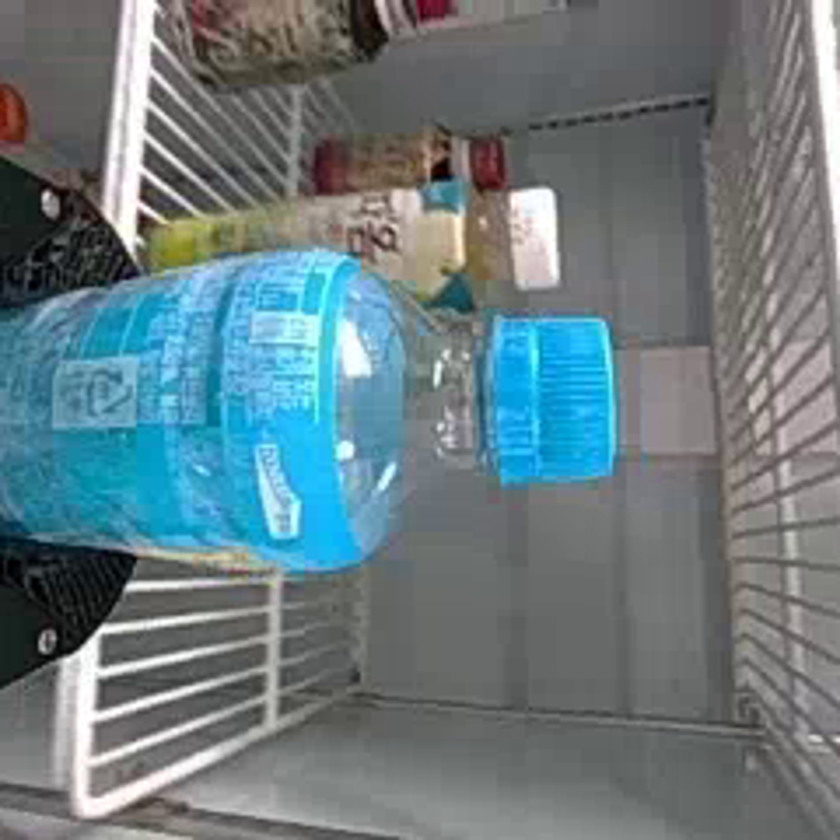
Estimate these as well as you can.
- How far does the camera sit from the blue bottle @ <208, 411>?
[1] 19.2 cm
[2] 44.6 cm
[3] 29.3 cm
[4] 12.6 cm
- 4
- I'm curious how wide the bright blue cap @ <551, 376> is.
[1] 3.9 cm
[2] 2.3 cm
- 2
- What's the depth to the label @ <92, 383>?
[1] 6.5 cm
[2] 57.2 cm
[3] 27.6 cm
[4] 13.4 cm
- 4
- the depth at the bright blue cap @ <551, 376>?
[1] 3.3 cm
[2] 28.4 cm
[3] 13.8 cm
[4] 6.7 cm
- 3
